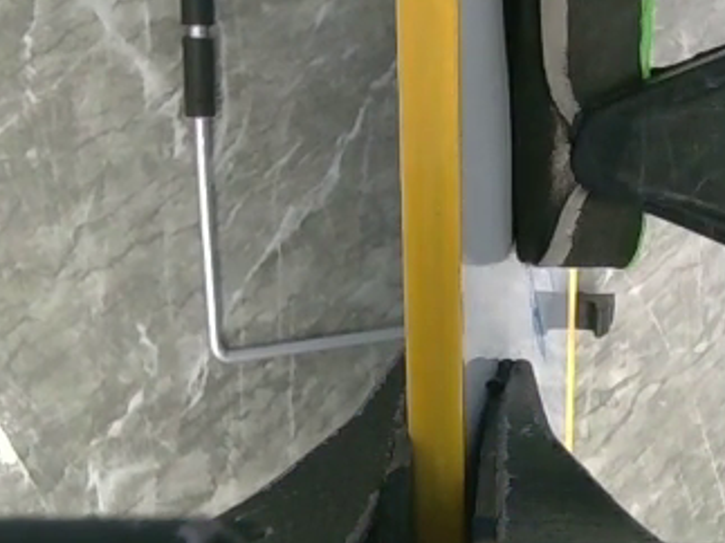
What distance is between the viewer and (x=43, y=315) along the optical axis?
0.303m

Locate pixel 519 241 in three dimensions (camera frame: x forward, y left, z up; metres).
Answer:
(0.151, -0.027, 0.005)

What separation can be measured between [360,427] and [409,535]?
33 mm

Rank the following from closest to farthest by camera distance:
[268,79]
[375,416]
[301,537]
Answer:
[301,537] < [375,416] < [268,79]

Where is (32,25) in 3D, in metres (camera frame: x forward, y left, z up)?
(0.285, 0.099, 0.075)

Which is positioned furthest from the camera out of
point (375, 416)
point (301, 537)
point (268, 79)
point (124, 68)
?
point (268, 79)

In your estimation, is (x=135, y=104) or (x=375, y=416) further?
(x=135, y=104)

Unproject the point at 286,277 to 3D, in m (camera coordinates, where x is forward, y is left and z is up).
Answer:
(0.335, 0.027, -0.002)

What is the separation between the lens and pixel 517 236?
0.151 meters

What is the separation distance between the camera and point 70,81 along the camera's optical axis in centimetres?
29.2

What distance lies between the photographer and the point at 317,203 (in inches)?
13.16

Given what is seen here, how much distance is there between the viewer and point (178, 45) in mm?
303

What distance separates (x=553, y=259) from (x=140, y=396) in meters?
0.209

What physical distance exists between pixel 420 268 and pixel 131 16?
230mm

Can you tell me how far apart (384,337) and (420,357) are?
0.855ft

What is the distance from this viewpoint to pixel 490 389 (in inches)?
4.79

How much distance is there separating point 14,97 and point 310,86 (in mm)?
96

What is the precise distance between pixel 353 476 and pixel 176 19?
9.51 inches

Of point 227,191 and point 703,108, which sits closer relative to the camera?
point 703,108

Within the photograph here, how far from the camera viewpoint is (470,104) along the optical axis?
0.102m

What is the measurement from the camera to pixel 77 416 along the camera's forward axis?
12.34 inches

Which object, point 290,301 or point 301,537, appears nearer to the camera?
point 301,537

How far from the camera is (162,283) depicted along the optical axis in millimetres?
317
